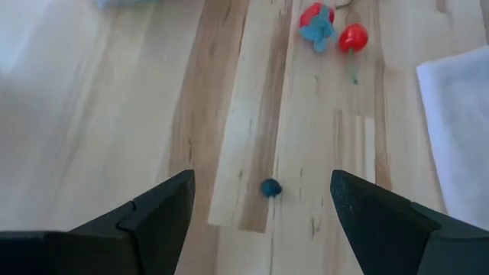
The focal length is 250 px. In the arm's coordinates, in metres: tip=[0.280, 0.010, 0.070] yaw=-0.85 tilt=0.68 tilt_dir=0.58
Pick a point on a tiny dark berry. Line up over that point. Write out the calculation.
Tiny dark berry: pixel (270, 187)
Spot straight below the gripper: (247, 200)
Gap right in the picture ≈ 0.016 m
Gap up in the picture ≈ 0.009 m
Picture right, in the arm's axes = (cos(yaw), sin(yaw)) = (cos(-0.85), sin(-0.85)) = (0.660, -0.751)
Picture up, in the arm's axes = (-sin(yaw), cos(yaw)) = (0.751, 0.660)
Move = gap right × picture right + gap up × picture up = 0.016 × (0.660, -0.751) + 0.009 × (0.751, 0.660) = (0.017, -0.006) m
Goal = tip + move = (0.280, 0.010) + (0.017, -0.006) = (0.297, 0.004) m
Distance to move = √(0.017² + (-0.006)²) = 0.018 m
Lined up already (within 0.02 m)? 0.018 < 0.02, so yes
